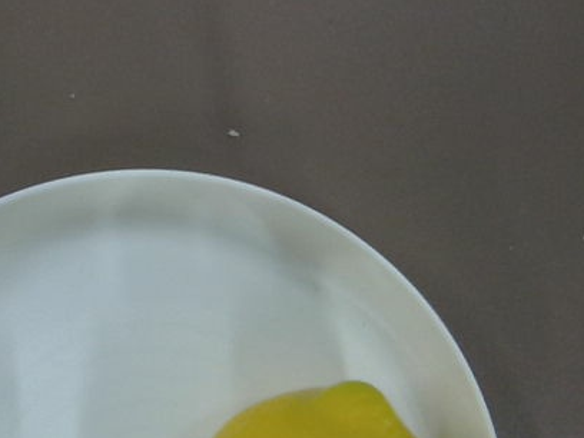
farther from camera (point [269, 193] vs point [514, 206]) - point [514, 206]
range to point [276, 281] - 180 mm
measured depth of point [408, 261] - 193 mm
point [384, 63] distance to camera - 192 mm
